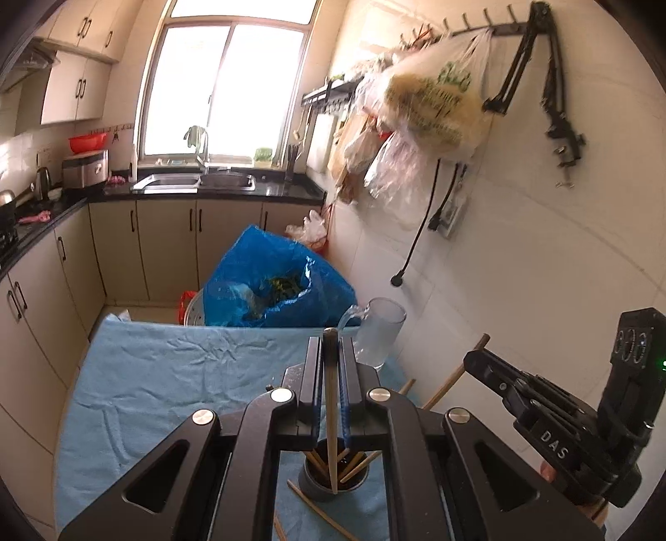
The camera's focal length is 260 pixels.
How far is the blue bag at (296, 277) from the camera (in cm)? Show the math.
Actual size ≈ 41.6 cm
Edge pixels: (210, 275), (345, 279)
Apparent size = √((345 - 210)² + (279 - 275)²) = 135 px
Depth = focal length · actual size / apparent size = 260 · 41.6 / 135 = 80.1 cm
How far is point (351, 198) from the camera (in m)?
1.01
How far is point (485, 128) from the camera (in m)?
0.39
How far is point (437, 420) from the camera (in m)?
0.07
